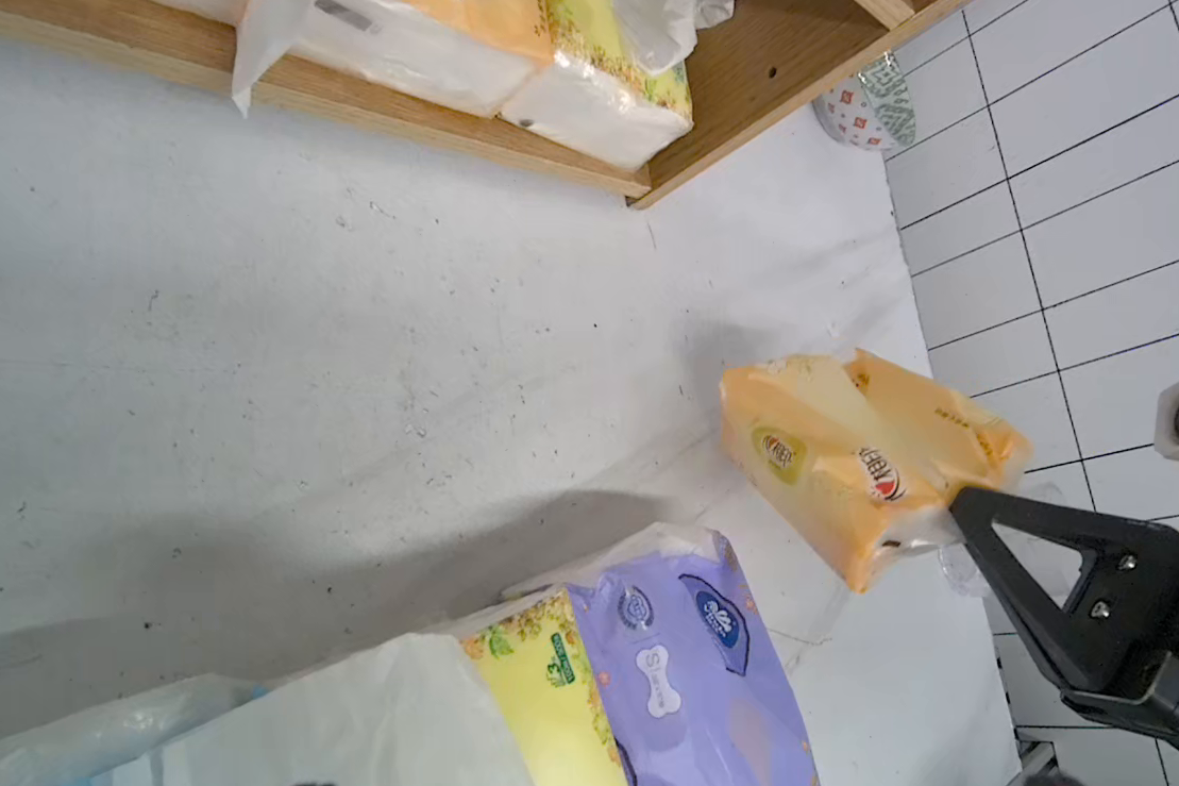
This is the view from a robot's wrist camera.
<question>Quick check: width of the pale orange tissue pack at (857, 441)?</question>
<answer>10.2 cm.</answer>
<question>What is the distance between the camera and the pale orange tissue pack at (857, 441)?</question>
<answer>30.4 cm.</answer>
